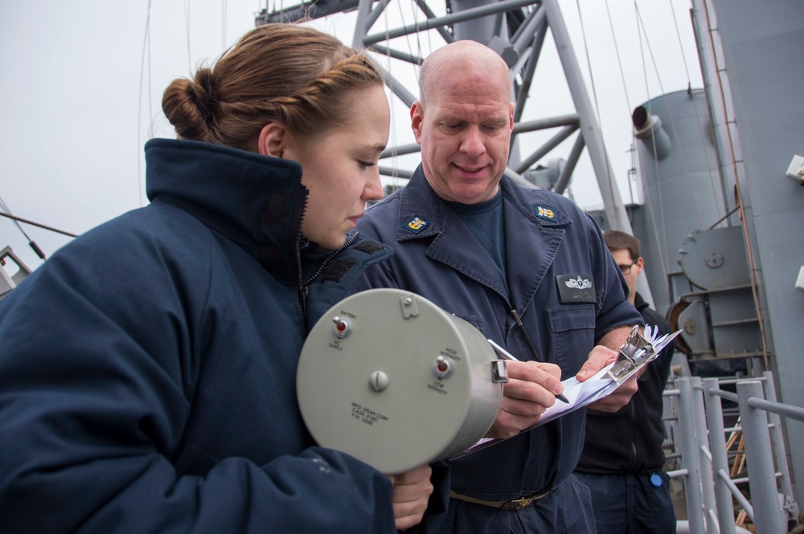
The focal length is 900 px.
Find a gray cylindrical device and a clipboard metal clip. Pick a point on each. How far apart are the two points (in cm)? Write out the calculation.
Gray cylindrical device: at (396, 381), depth ≈ 86.8 cm
Clipboard metal clip: at (632, 356), depth ≈ 117.1 cm
Gap across the image ≈ 30.5 cm
Depth gap = 117.1 - 86.8 = 30.3 cm
Distance = √(gap across the image² + depth gap²) = √(30.5² + 30.3²) = 43.0 cm
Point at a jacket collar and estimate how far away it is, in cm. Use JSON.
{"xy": [232, 195], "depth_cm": 90.7}
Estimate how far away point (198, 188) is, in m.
0.900
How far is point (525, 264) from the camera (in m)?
1.374
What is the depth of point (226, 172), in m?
0.902
